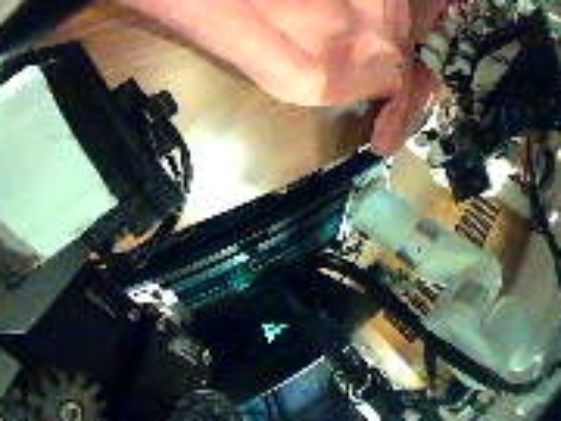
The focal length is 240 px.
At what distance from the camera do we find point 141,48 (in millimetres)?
82

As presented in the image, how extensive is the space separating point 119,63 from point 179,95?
37mm

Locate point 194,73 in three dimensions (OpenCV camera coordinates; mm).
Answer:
(-44, -74, 107)

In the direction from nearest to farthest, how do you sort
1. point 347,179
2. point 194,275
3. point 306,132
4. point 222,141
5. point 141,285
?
point 222,141, point 306,132, point 141,285, point 194,275, point 347,179

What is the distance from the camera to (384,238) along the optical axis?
0.436m

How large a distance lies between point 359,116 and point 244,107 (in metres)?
0.141

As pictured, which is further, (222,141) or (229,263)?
(229,263)

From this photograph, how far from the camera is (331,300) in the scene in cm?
48.8

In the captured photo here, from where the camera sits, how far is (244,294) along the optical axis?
44.2cm

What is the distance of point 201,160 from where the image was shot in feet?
0.481

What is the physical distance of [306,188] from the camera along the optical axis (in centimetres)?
39.6

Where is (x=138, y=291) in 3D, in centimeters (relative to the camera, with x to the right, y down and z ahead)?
(-16.8, 11.2, 26.3)

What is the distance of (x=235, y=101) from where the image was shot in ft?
0.442

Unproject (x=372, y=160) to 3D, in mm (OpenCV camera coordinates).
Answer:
(176, -85, 443)

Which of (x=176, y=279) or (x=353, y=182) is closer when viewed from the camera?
(x=176, y=279)

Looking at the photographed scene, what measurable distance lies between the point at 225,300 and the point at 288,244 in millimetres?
149

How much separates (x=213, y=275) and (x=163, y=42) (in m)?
0.316

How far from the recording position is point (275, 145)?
0.591 feet

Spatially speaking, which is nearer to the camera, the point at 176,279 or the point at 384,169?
the point at 176,279

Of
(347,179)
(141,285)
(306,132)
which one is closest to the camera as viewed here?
(306,132)

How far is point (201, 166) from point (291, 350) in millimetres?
389

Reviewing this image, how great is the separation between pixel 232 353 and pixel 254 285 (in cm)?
14.4

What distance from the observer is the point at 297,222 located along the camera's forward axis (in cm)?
38.7
